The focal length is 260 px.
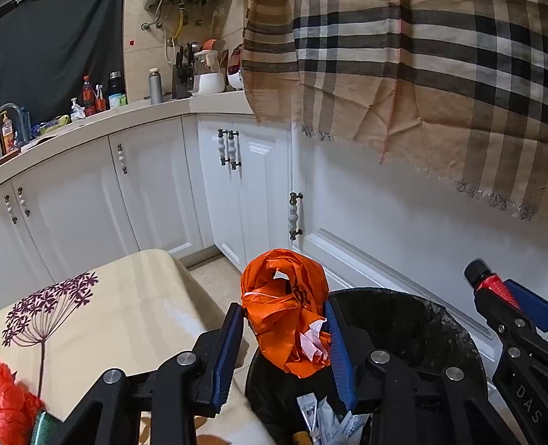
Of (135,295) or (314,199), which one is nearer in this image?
(135,295)

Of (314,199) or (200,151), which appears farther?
(200,151)

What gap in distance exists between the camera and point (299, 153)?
535 millimetres

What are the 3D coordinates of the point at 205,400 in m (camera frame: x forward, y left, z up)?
(0.059, 0.020, -0.051)

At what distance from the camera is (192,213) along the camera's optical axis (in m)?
1.130

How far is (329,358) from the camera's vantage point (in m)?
0.099

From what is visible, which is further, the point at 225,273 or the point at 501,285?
the point at 225,273

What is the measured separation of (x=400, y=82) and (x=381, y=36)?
2.68 inches

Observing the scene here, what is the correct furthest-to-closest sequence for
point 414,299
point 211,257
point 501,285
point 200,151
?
point 211,257, point 200,151, point 414,299, point 501,285

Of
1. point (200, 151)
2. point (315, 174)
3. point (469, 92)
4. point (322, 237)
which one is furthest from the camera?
point (200, 151)

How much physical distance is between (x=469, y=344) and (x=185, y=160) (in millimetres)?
1072

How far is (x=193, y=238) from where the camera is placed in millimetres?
1194

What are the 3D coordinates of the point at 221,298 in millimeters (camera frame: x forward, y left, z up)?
(1059, 230, -327)

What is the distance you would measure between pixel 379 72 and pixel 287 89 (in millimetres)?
207

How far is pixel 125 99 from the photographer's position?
1.178 metres

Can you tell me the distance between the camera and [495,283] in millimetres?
121

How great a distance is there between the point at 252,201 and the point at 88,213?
2.201 feet

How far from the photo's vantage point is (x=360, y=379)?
0.065 meters

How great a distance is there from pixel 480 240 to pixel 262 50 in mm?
471

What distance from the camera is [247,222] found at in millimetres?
854

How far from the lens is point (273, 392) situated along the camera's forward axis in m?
0.257

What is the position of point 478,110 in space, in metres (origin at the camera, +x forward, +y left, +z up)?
(0.186, -0.212, 0.125)

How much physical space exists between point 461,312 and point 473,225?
0.499ft
